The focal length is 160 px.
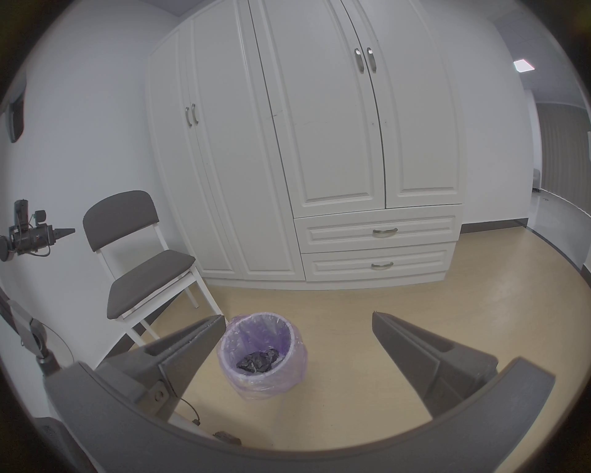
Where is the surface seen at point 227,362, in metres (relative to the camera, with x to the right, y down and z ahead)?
(-0.189, 0.346, 0.347)

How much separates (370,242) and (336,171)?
343 millimetres

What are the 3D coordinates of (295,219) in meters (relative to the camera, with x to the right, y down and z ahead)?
(0.001, -0.078, 0.713)

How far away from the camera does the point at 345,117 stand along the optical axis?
49.0 centimetres

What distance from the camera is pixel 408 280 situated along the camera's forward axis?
733mm

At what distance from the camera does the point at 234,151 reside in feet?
2.071

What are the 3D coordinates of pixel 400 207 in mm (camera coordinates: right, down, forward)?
(439, -123, 591)

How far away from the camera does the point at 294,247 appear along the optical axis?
2.569 ft

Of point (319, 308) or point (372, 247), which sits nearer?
point (372, 247)

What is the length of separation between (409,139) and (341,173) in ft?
1.000

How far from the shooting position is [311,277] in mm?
844

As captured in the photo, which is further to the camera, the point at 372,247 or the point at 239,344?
the point at 372,247

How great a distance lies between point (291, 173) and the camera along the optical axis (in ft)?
2.061

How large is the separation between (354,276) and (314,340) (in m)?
0.371

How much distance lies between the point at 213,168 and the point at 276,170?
0.327 metres

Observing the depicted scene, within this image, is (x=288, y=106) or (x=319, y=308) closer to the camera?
(x=288, y=106)

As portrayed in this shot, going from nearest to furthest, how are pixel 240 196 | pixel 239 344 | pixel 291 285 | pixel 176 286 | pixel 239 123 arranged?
1. pixel 239 344
2. pixel 176 286
3. pixel 239 123
4. pixel 240 196
5. pixel 291 285

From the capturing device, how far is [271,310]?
2.664 feet

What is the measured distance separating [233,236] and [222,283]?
1.472 ft

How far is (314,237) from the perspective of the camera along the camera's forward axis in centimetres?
73.2

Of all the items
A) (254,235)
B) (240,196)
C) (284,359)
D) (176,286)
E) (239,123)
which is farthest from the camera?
(254,235)

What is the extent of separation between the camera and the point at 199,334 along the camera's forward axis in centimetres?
6.2

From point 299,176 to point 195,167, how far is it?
1.787ft
